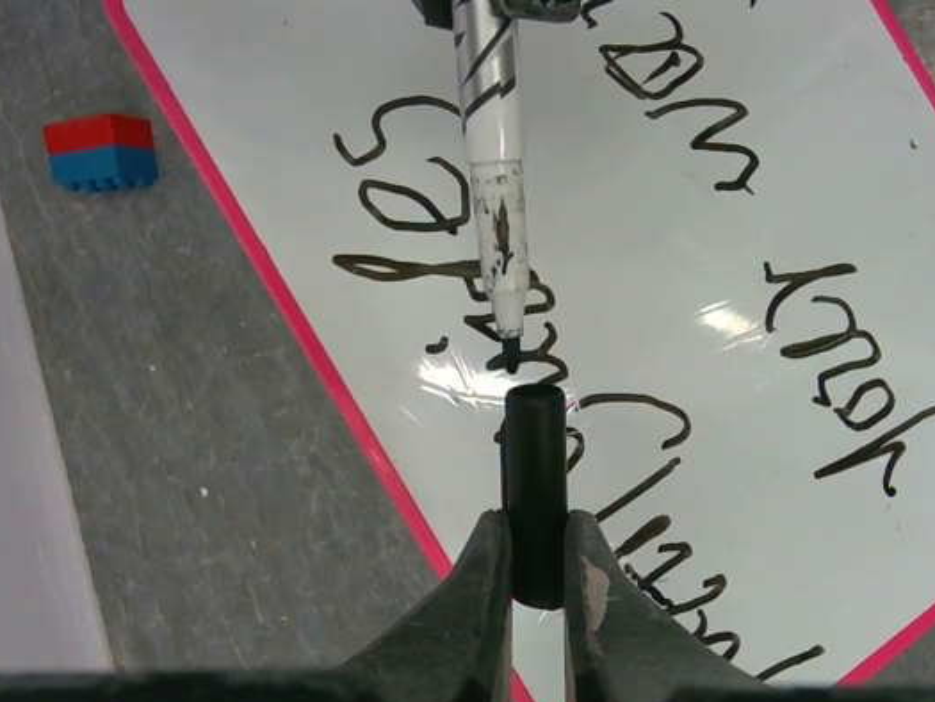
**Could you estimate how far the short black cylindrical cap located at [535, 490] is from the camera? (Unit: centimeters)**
Roughly 13.5 centimeters from the viewpoint.

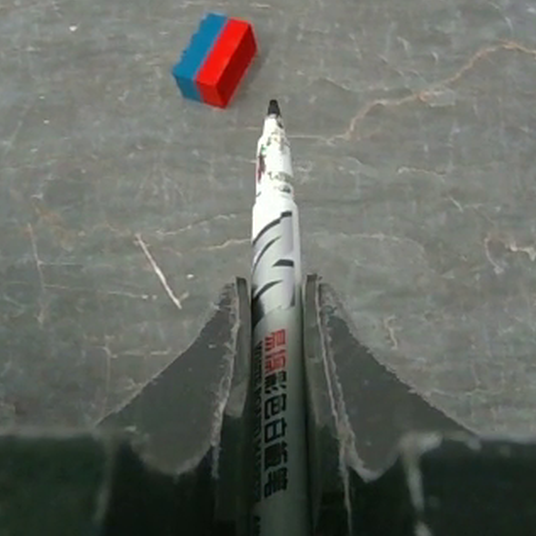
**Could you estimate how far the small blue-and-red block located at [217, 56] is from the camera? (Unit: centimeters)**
Roughly 56.7 centimeters from the viewpoint.

